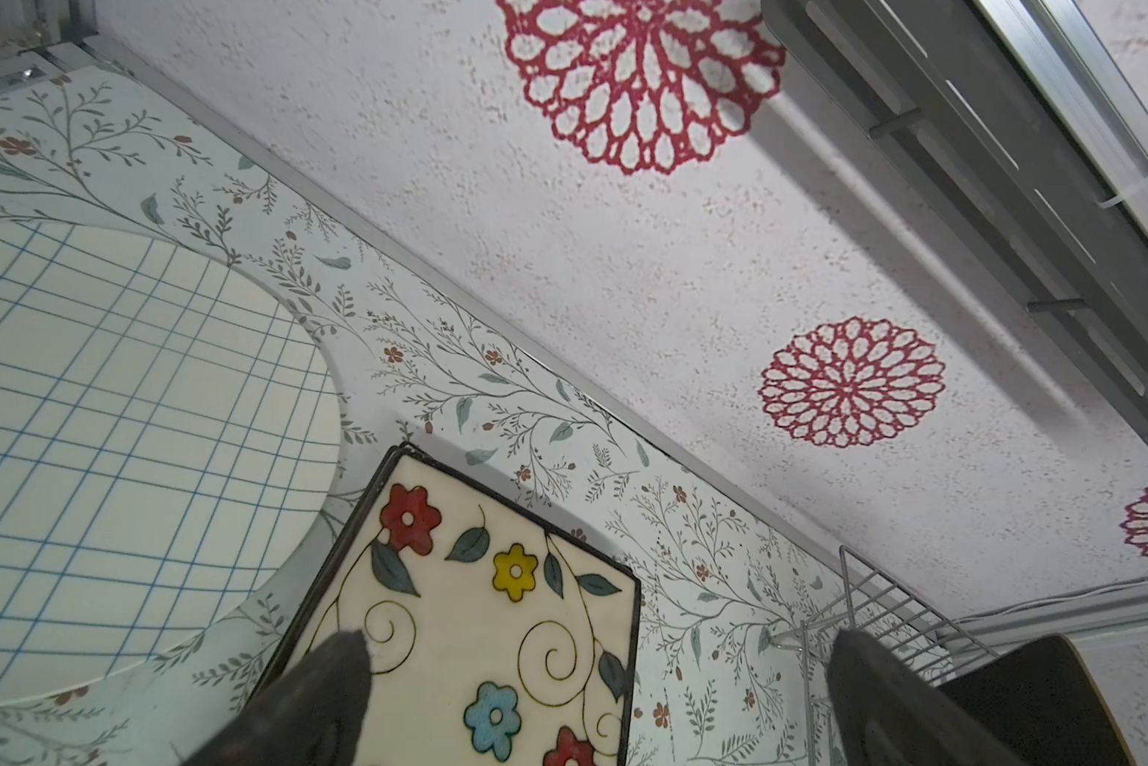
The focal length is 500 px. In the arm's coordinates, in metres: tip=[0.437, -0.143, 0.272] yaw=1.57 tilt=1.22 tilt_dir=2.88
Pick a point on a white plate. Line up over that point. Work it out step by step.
White plate: pixel (137, 423)
Going straight down, the gripper lands at: (309, 753)
Gap right in the picture ≈ -0.139 m
Gap up in the picture ≈ 0.145 m
Picture right, in the arm's axes = (cos(yaw), sin(yaw)) = (cos(1.57), sin(1.57)) = (0.001, 1.000)
Picture up, in the arm's axes = (-sin(yaw), cos(yaw)) = (-1.000, 0.001)
Move = gap right × picture right + gap up × picture up = -0.139 × (0.001, 1.000) + 0.145 × (-1.000, 0.001) = (-0.145, -0.139) m
New position = tip + move = (0.437, -0.143) + (-0.145, -0.139) = (0.292, -0.282) m
Distance to move = √((-0.145)² + (-0.139)²) = 0.201 m
Lined up already (within 0.02 m)? 0.201 ≥ 0.02, so no
